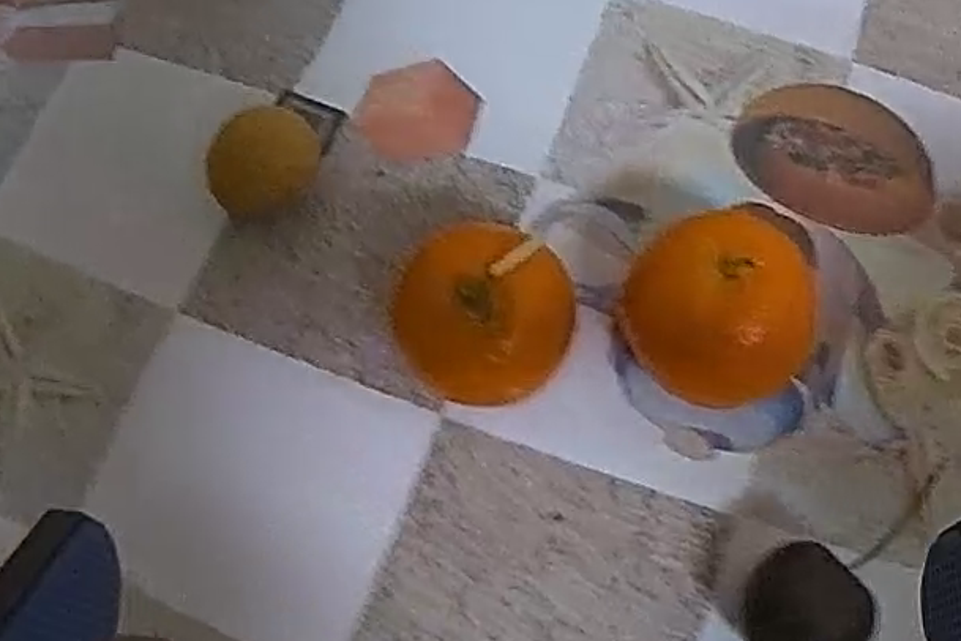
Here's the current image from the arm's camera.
<question>Does nudging the small yellow-brown fruit at (264, 161) on its right side, as the camera sees it, move it farther or closer, relative to the dark plum?</question>
<answer>farther</answer>
<question>Which side of the photo, top or bottom, should a crop start from so that the small yellow-brown fruit at (264, 161) disappears before the dark plum?</question>
<answer>top</answer>
<question>If a tape measure were stretched from the small yellow-brown fruit at (264, 161) to the dark plum, which way would it unroll in the image, right or left?</question>
<answer>right</answer>
